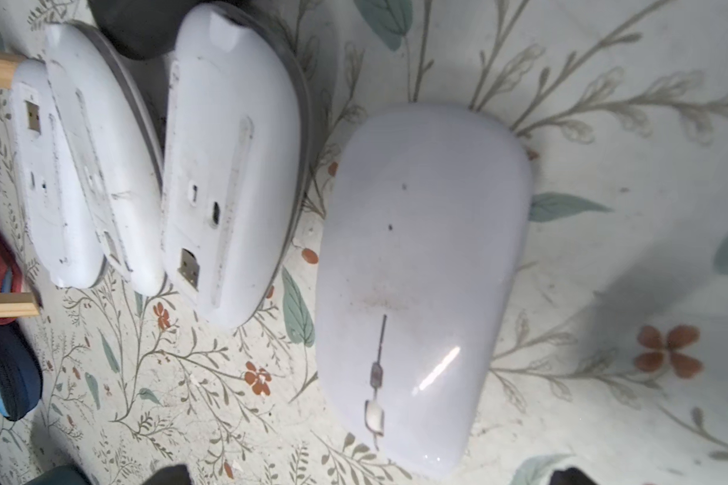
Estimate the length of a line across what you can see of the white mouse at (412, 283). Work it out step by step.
Physical span: about 5.5 cm
Endpoints: (320, 260), (504, 307)
Span in pixels = sqrt((504 - 320)^2 + (307 - 260)^2) = 190 px
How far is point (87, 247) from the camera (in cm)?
20.9
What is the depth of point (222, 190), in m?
0.132
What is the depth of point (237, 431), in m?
0.222
